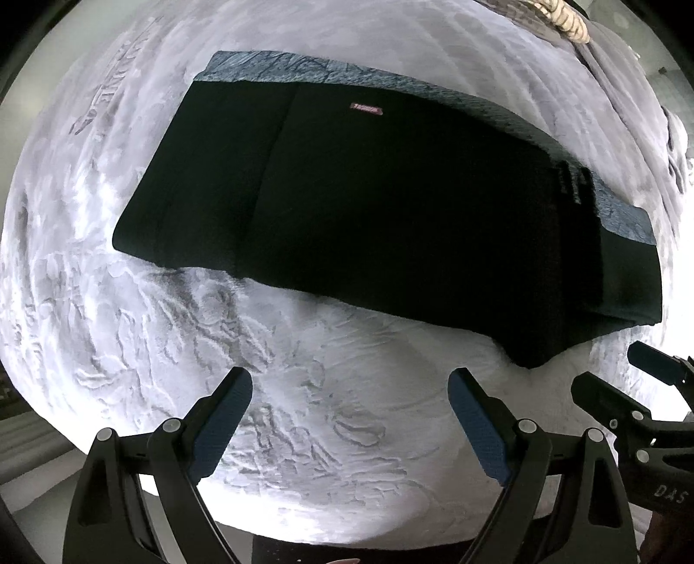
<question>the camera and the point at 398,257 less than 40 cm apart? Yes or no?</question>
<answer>Yes.</answer>
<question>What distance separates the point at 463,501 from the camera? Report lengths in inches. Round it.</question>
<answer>The camera is 7 in from the point at 463,501.</answer>
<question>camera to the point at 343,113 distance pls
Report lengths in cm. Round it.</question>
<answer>Approximately 19 cm.</answer>
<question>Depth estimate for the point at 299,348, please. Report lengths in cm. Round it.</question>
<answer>I'd estimate 19 cm.</answer>
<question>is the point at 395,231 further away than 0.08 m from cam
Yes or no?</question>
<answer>Yes.</answer>
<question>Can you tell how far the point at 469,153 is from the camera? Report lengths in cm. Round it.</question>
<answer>The depth is 19 cm.</answer>
